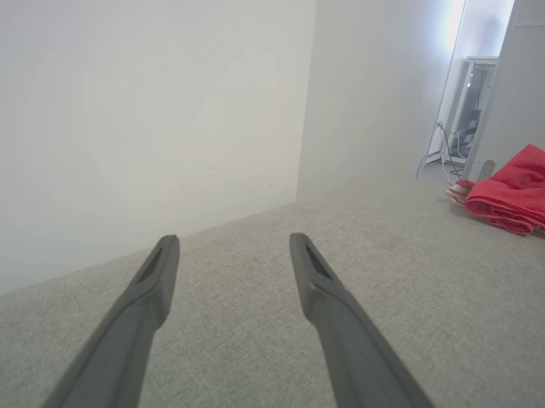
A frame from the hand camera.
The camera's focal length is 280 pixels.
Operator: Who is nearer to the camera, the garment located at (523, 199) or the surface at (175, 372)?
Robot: the surface at (175, 372)
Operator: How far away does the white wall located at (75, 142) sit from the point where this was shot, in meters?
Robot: 0.347 m
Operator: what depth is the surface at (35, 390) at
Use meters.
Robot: 0.143 m
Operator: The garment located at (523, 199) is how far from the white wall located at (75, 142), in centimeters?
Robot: 60.1 cm
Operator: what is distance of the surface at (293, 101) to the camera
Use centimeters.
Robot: 62.3 cm
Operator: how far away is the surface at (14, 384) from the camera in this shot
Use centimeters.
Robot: 14.5 cm
